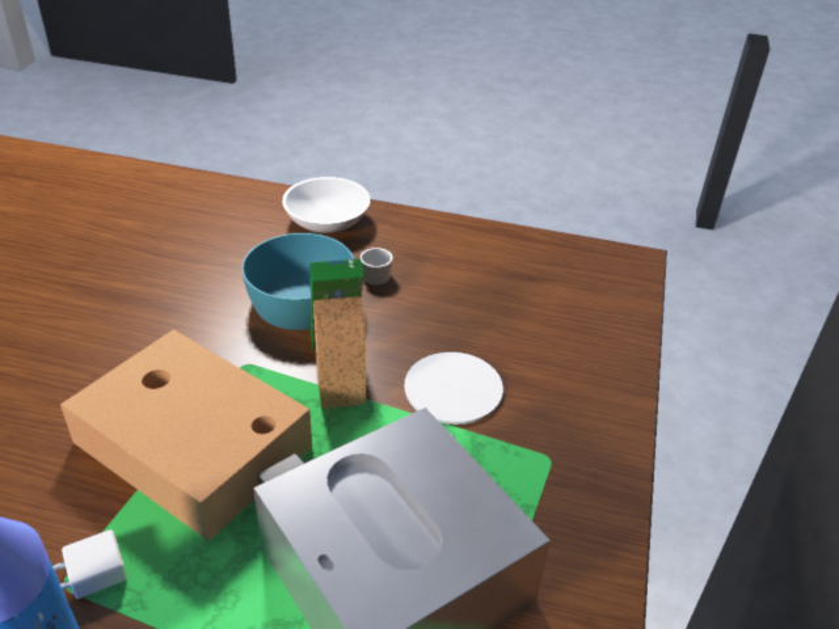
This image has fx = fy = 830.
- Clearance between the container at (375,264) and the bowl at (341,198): 5.9 centimetres
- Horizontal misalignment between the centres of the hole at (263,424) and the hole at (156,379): 11.7 centimetres
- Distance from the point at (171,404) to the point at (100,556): 14.1 centimetres
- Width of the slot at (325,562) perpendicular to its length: 0.8 centimetres
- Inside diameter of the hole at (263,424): 2.1 centimetres
